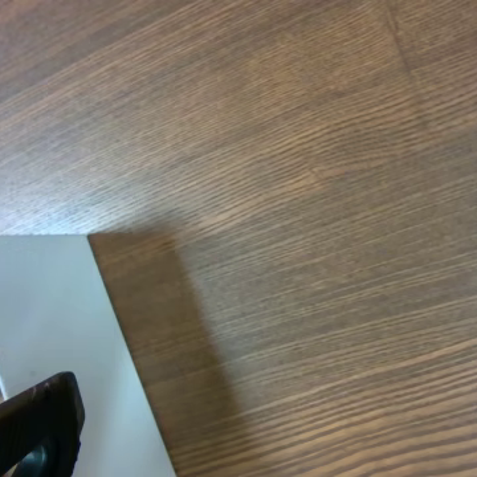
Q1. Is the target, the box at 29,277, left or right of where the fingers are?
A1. left

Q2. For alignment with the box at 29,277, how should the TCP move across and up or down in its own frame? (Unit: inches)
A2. left 6.0 inches, down 1.9 inches

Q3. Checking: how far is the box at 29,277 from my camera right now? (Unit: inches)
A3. 9.5 inches

